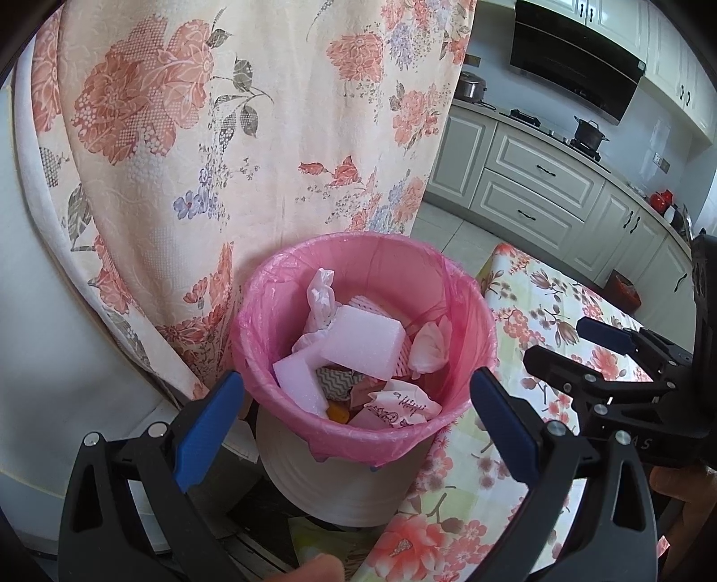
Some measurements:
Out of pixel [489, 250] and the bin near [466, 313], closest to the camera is the bin near [466, 313].
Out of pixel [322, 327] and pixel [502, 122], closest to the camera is pixel [322, 327].
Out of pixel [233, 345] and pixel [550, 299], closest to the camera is pixel [233, 345].
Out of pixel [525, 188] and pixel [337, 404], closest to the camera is pixel [337, 404].
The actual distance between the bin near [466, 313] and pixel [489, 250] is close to 150.7cm.
